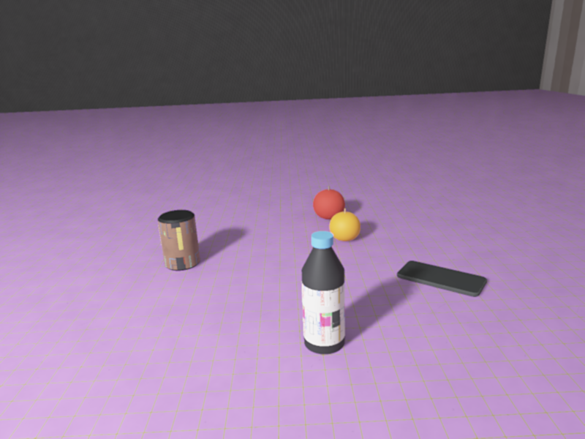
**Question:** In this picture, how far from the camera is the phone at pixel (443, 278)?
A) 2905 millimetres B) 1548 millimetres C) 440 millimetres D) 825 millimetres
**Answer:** D)

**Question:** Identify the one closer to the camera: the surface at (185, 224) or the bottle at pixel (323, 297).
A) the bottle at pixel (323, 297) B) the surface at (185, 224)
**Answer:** A)

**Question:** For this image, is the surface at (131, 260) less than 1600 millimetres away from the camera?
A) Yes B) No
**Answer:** A)

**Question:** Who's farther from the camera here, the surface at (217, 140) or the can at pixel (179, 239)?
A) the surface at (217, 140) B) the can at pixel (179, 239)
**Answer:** A)

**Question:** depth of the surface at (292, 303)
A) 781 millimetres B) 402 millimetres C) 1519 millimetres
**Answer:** A)

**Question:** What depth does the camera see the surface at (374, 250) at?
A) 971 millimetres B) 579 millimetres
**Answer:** A)

